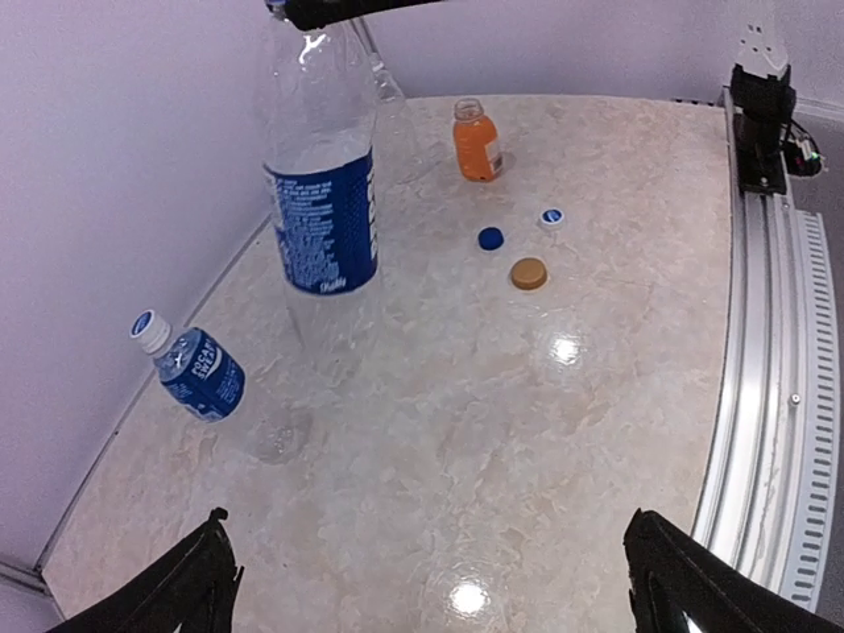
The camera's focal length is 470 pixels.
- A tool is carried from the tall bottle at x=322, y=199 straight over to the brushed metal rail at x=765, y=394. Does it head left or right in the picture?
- Right.
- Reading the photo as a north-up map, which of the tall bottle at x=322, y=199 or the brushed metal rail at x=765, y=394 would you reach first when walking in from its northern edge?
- The tall bottle.
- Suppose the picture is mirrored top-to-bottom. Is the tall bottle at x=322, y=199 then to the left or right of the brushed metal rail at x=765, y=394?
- Left.
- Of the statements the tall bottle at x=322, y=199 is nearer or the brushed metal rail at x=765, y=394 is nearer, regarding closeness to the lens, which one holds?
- The tall bottle is nearer.
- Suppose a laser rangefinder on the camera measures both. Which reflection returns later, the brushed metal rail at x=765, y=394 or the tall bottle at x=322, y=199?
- The brushed metal rail.
